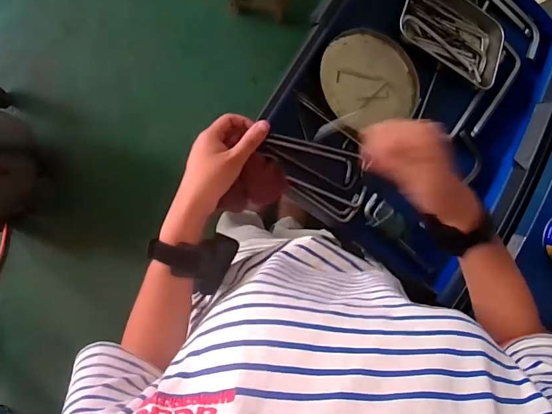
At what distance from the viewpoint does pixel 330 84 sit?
614 millimetres

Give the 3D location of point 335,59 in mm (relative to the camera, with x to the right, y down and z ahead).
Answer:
(100, -232, 613)

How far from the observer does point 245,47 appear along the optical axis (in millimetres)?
1263

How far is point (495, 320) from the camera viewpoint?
376mm

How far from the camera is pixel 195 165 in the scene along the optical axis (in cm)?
42.8

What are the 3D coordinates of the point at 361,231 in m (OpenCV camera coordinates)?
(0.137, 0.039, 0.641)

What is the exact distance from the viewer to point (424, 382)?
0.697 feet

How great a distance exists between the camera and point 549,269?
50.4 centimetres

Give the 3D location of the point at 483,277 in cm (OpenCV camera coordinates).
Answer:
(21.2, 7.0, 37.0)

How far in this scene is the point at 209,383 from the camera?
0.215 m

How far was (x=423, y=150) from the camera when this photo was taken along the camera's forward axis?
320 millimetres

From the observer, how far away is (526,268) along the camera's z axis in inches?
19.61

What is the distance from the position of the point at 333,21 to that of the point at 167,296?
44.1 cm
